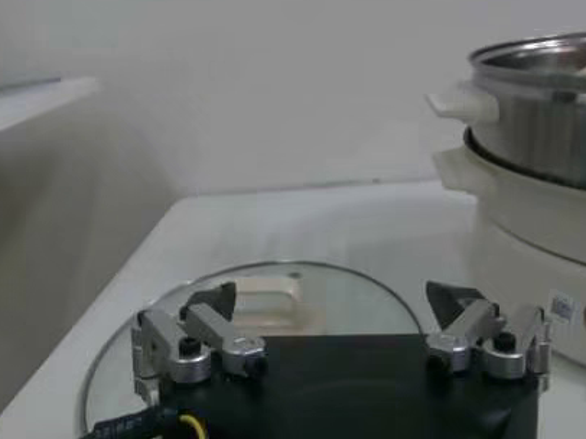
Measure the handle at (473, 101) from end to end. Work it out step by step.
True size ≈ 4.8 cm
Edge pixels: (431, 107), (496, 99)
Apparent size = √((496 − 431)² + (107 − 99)²) = 65 px
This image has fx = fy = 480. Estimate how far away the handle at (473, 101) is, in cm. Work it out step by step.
Depth = focal length × true size / apparent size = 480 × 4.8 / 65 = 35.4 cm
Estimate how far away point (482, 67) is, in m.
0.362
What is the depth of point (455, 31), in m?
0.669
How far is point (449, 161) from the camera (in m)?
0.426
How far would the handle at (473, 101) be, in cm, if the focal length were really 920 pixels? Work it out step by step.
Depth = focal length × true size / apparent size = 920 × 4.8 / 65 = 67.9 cm
